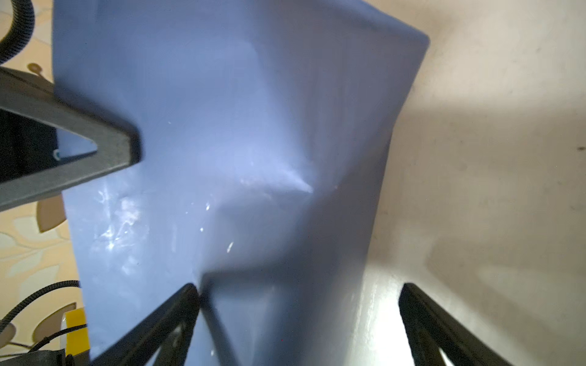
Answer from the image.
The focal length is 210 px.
**Question:** Need to know if pixel (197, 273) is further from the camera than pixel (248, 174). True or false?
**Answer:** True.

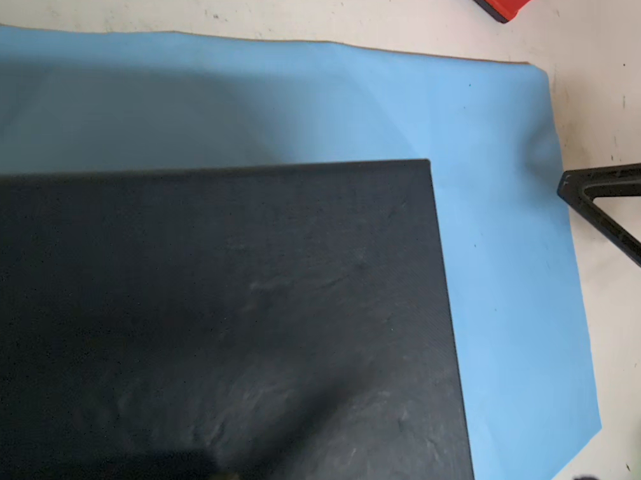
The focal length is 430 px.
**Question:** Need to know if pixel (581, 271) is further from the camera than pixel (231, 44). True or false?
**Answer:** True.

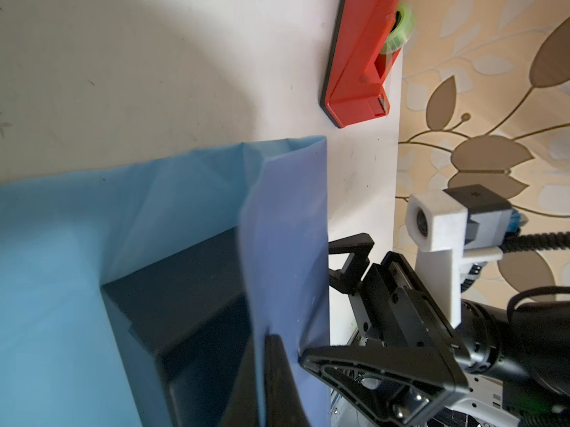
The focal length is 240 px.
**Question:** Need to know if pixel (161, 67) is further from the camera than pixel (26, 158). True or false?
**Answer:** True.

